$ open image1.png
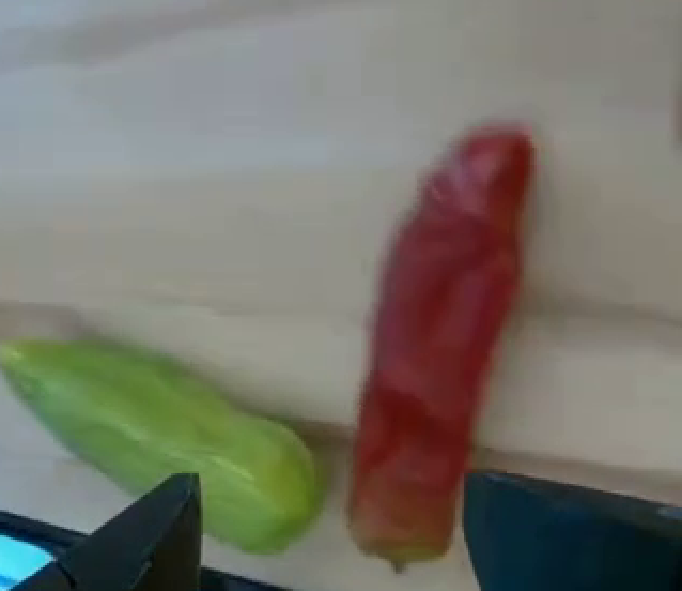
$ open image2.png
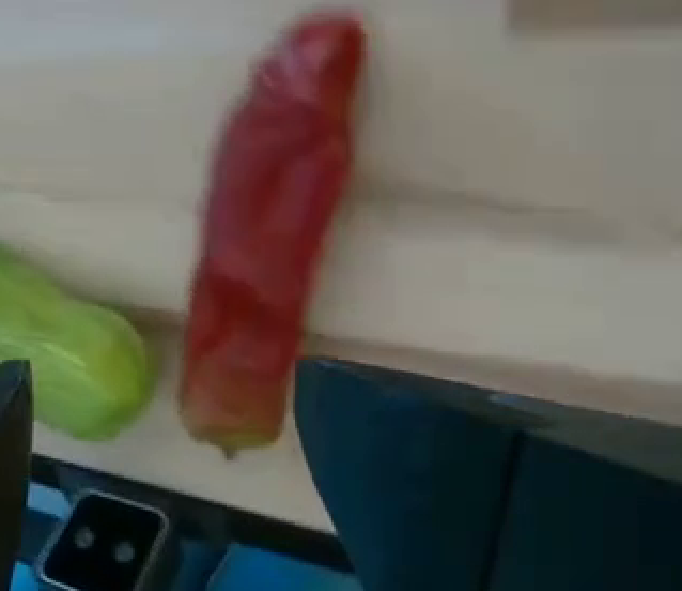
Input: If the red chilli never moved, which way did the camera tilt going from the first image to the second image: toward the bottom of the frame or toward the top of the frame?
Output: Toward the bottom of the frame.
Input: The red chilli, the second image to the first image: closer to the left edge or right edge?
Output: Right edge.
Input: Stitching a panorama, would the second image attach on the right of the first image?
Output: Yes.
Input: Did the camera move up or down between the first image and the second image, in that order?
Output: Down.
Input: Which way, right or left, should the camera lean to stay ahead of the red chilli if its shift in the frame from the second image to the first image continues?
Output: Right.
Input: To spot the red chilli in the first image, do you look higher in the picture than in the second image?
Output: No.
